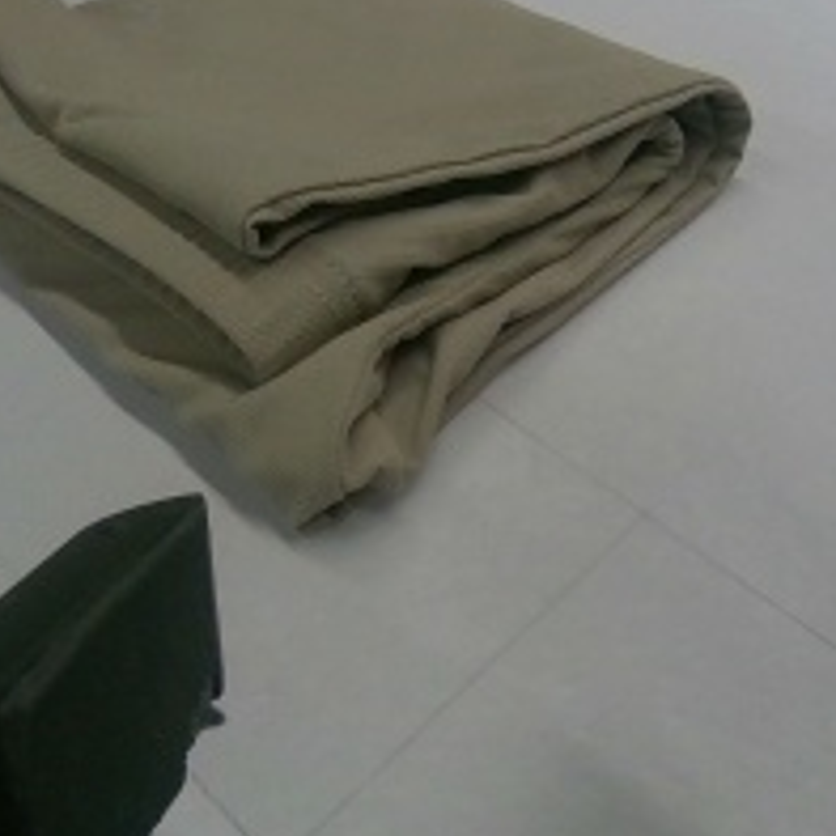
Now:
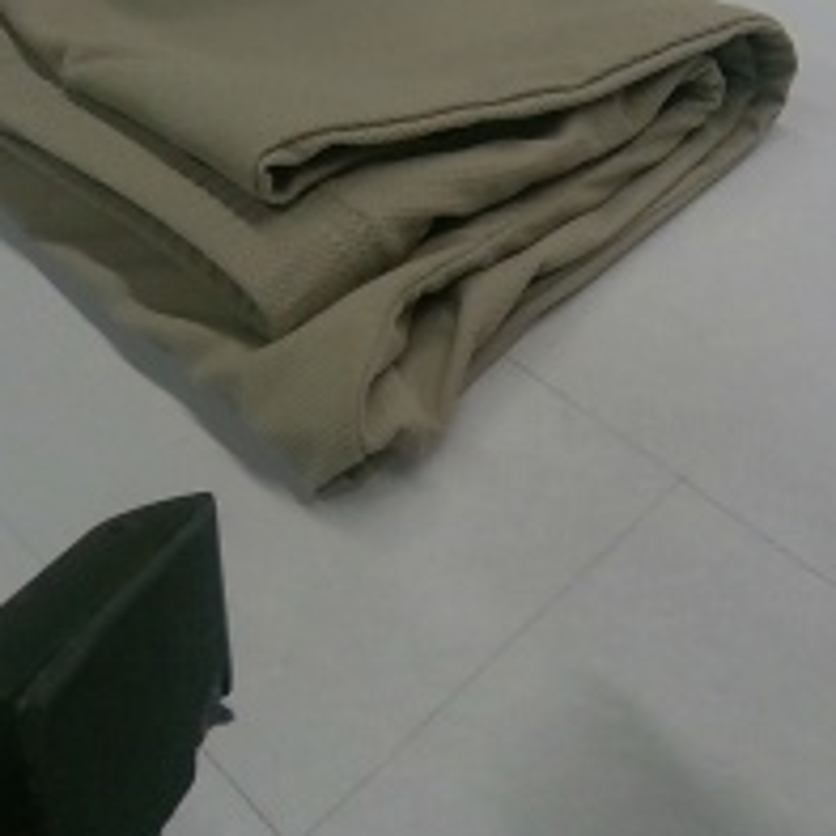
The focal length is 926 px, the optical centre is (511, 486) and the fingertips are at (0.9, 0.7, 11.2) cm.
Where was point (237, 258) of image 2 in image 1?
[223, 308]
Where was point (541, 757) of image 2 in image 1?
[512, 778]
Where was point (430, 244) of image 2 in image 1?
[406, 293]
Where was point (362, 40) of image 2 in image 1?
[342, 98]
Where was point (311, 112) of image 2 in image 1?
[295, 171]
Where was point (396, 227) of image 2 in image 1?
[375, 278]
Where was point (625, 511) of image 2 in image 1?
[592, 545]
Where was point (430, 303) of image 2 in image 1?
[407, 349]
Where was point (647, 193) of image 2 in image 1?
[611, 243]
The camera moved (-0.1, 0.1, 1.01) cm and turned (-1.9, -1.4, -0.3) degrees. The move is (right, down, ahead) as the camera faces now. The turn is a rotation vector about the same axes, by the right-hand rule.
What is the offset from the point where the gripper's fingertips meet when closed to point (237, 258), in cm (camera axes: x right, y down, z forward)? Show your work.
Same point in image 1: (223, 308)
Lens distortion: small
Without the rotation = (223, 308) rotated by (1.9, 1.4, 0.3) degrees = (247, 276)
Disparity in y = 276 − 258 = 18 px
Pixels from centre = 276 − 486 = -210 px
Depth = (focal length × move down − pixels from centre × move ahead) ÷ disparity = (926 × 0.1 − (-210) × 1.01) ÷ 18 = (92.6 − (-212.1)) ÷ 18 = 304.7 ÷ 18 = 16.9 cm
Right of the camera = (x − centre x) × depth ÷ focal length = (237 − 511) × 16.9 ÷ 926 = -5.0 cm
Down from the camera = (y − centre y) × depth ÷ focal length = (258 − 486) × 16.9 ÷ 926 = -4.2 cm
From the fingertips = (right, down, depth) − fingertips = (-5.0, -4.2, 16.9) − (0.9, 0.7, 11.2) = (-5.9, -4.9, 5.7) cm
Would closing now pinch that exact spot? no
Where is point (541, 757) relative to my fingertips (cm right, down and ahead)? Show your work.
Same point in image 1: (512, 778)
Lens distortion: small
Without the rotation = (512, 778) rotated by (1.9, 1.4, 0.3) degrees = (533, 745)
Disparity in y = 745 − 757 = -12 px
Pixels from centre = 745 − 486 = 259 px
Depth = (focal length × move down − pixels from centre × move ahead) ÷ disparity = (926 × 0.1 − 259 × 1.01) ÷ (-12) = (92.6 − 261.59) ÷ (-12) = -168.99 ÷ (-12) = 14.1 cm
Right of the camera = (x − centre x) × depth ÷ focal length = (541 − 511) × 14.1 ÷ 926 = 0.5 cm
Down from the camera = (y − centre y) × depth ÷ focal length = (757 − 486) × 14.1 ÷ 926 = 4.1 cm
From the fingertips = (right, down, depth) − fingertips = (0.5, 4.1, 14.1) − (0.9, 0.7, 11.2) = (-0.4, 3.4, 2.9) cm
Would closing now pinch that exact spot? no
